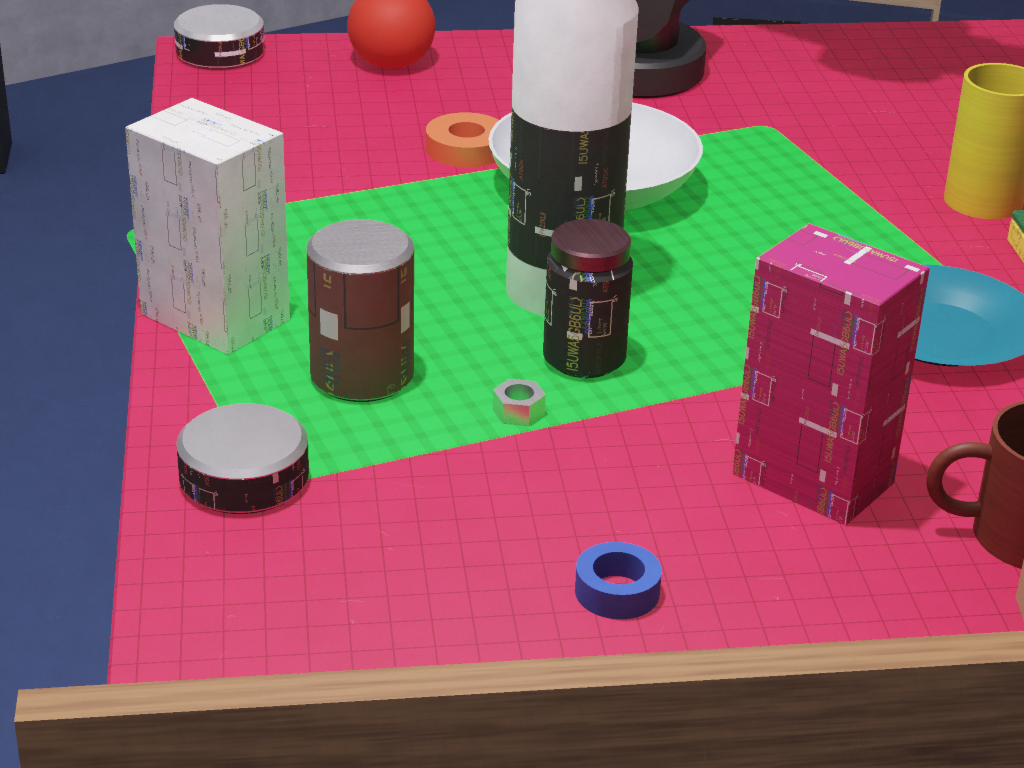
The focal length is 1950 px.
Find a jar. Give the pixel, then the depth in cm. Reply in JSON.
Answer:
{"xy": [587, 298], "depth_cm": 136.1}

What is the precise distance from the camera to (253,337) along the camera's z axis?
4.697 ft

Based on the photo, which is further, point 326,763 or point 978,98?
point 978,98

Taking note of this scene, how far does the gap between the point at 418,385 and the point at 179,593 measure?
0.276 metres

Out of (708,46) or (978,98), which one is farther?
(708,46)

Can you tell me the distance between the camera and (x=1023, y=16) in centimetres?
441.2

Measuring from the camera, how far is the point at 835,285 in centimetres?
119.1

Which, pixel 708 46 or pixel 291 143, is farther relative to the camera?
pixel 708 46

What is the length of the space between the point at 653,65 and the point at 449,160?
24.0 cm

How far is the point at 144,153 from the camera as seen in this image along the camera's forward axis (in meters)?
1.376

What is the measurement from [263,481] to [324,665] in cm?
15.5

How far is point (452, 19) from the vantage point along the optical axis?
429.7 centimetres

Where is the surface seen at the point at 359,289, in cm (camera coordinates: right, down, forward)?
(-10.3, -6.4, 131.5)

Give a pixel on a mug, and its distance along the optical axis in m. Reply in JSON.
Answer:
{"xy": [996, 488], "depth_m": 1.221}

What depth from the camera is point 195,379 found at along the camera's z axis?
1387 mm

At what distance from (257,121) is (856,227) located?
54.3 centimetres

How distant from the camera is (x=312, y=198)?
5.340 feet

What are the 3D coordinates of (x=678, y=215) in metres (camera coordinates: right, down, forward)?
(0.139, -0.140, 1.621)

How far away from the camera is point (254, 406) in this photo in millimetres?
1297
